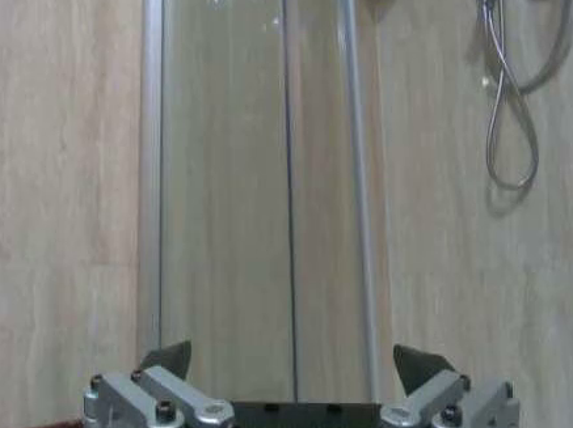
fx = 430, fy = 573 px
sensor-to-spot at pixel (x=68, y=89) distance (centimetres) = 77.4
proximity winner the spot at pixel (x=442, y=45) vs the spot at pixel (x=526, y=280) = spot at pixel (x=526, y=280)
farther target (the spot at pixel (x=150, y=24), the spot at pixel (x=409, y=4)) = spot at pixel (x=409, y=4)
direct distance the spot at pixel (x=150, y=24)–the spot at pixel (x=487, y=297) (centimetres) = 101.5
range the spot at pixel (x=526, y=280) to the spot at pixel (x=68, y=89) (centimetres) = 113.4
the spot at pixel (x=466, y=293) camera distance (centimetres) = 123.9
